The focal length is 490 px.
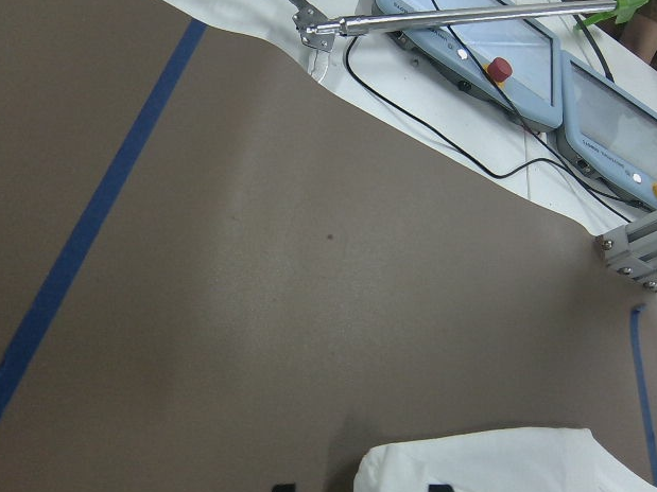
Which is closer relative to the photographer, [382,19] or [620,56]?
[382,19]

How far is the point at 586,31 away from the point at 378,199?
0.808 metres

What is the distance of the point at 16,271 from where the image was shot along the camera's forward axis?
21.0 cm

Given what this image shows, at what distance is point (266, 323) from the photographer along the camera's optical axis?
255mm

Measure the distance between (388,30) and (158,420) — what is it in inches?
19.23

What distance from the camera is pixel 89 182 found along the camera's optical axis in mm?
242

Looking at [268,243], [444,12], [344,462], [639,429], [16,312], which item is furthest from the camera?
[444,12]

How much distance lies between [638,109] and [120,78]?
32.83 inches

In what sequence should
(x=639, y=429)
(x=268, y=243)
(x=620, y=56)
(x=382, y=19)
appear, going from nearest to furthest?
(x=268, y=243) < (x=639, y=429) < (x=382, y=19) < (x=620, y=56)

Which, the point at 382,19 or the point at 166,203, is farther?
the point at 382,19

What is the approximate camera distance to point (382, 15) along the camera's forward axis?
54.5cm

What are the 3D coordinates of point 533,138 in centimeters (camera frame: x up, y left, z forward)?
(14.6, -27.8, 67.1)

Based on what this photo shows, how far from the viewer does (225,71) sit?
0.316m

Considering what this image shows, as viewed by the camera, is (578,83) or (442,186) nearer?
(442,186)

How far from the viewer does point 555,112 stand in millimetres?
660

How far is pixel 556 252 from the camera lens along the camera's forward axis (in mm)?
399

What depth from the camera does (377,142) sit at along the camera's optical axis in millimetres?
356

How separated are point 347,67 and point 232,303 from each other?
0.381m

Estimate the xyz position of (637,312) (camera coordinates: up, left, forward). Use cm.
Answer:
(-5.6, -26.3, 41.9)

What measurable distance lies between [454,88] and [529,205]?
279mm

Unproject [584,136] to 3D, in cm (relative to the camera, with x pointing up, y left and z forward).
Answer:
(15.2, -35.3, 68.1)

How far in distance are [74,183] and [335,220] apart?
0.476 ft

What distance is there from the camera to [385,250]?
0.315 meters
